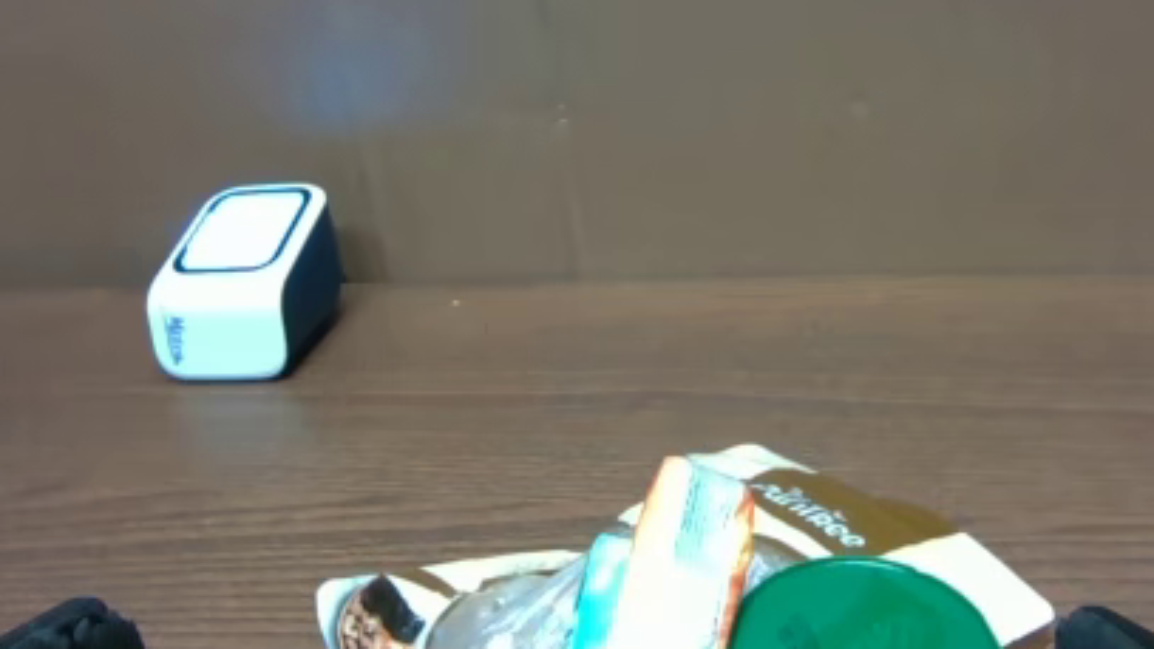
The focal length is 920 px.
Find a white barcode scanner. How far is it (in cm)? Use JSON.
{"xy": [242, 298], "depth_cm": 54.4}
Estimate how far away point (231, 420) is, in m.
0.52
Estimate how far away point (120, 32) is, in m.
0.66
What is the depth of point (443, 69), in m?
0.61
